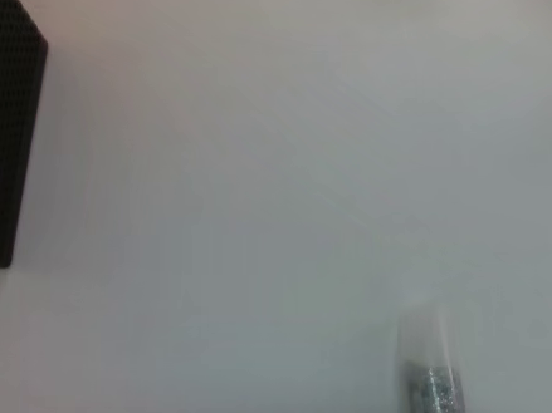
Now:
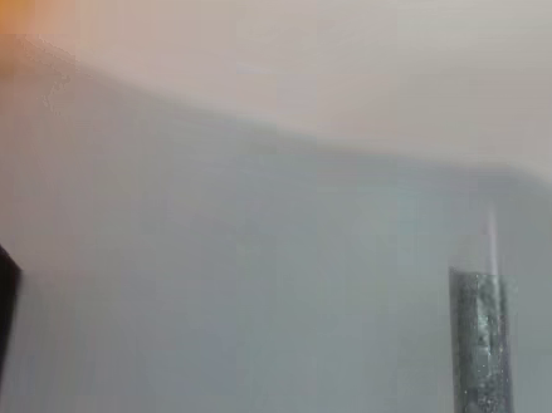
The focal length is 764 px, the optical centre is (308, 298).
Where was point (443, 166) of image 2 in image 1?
out of view
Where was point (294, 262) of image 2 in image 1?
[348, 37]
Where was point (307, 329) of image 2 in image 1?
[361, 111]
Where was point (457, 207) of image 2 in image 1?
out of view
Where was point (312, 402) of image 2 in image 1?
[366, 190]
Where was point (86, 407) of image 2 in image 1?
[123, 191]
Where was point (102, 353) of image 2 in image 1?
[138, 135]
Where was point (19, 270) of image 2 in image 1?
[45, 43]
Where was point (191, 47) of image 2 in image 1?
out of view
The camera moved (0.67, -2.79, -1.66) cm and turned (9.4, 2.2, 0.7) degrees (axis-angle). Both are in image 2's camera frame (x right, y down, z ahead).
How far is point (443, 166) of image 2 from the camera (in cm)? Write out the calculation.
Same point in image 1: out of view, so can't triangulate
Estimated depth ≈ 27.3 cm
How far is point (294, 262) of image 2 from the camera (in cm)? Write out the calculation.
Same point in image 1: (348, 37)
Lens distortion: small
Without the rotation = (348, 37) rotated by (-9.4, -2.2, -0.7) degrees = (315, 171)
Parallax in y = 171 − 262 = -91 px
Pixels from centre = 171 − 298 = -127 px
Depth = (focal length × move down − pixels from centre × move ahead) ÷ parallax = (764 × (-2.79) − (-127) × (-1.66)) ÷ (-91) = (-2131.56 − 210.82) ÷ (-91) = -2342.38 ÷ (-91) = 25.7 cm
